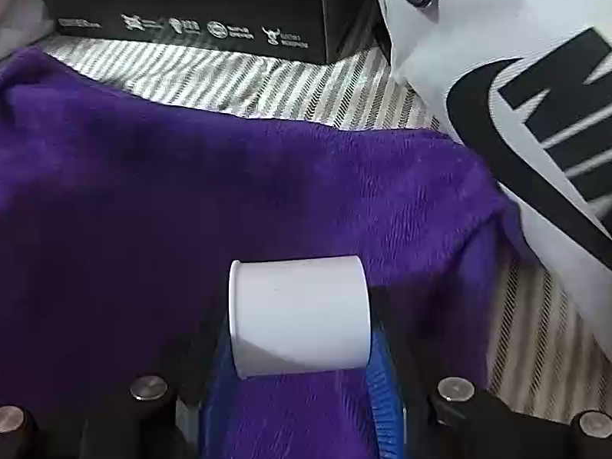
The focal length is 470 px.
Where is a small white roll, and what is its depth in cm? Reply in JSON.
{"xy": [299, 317], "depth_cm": 10.1}
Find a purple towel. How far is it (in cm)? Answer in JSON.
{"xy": [77, 220], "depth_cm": 21.1}
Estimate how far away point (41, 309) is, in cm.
18.4
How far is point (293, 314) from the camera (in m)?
0.10
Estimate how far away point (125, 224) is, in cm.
20.7
